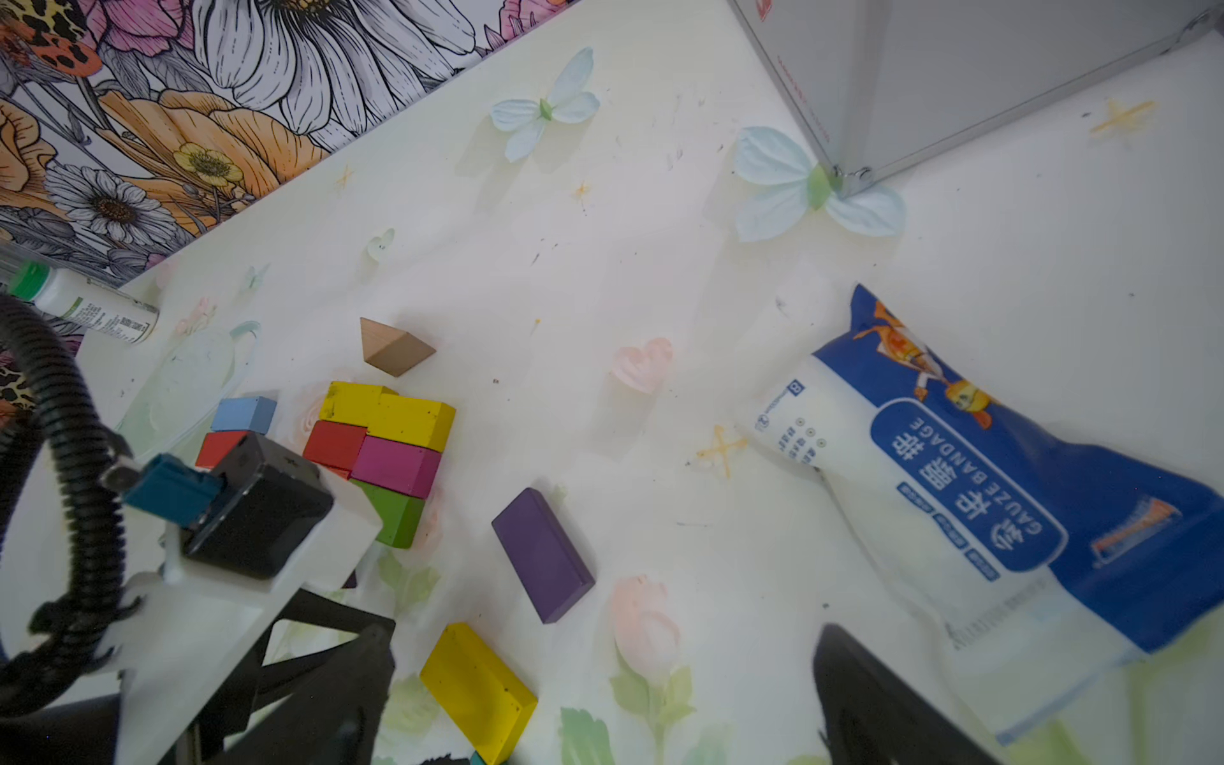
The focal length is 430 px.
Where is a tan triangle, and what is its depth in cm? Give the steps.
Position in the image: (393, 348)
Edge pixels: (361, 334), (418, 363)
Size in pixels = √((418 - 361)² + (363 - 334)²) = 64 px
True size ≈ 4.4 cm
Depth = focal length × true size / size in pixels = 430 × 4.4 / 64 = 29.6 cm
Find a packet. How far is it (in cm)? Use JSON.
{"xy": [994, 503], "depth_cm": 14.0}
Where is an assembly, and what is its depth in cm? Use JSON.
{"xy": [385, 449], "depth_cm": 28.5}
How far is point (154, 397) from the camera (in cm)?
46.3
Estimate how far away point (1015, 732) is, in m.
0.145
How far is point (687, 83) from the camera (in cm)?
30.0
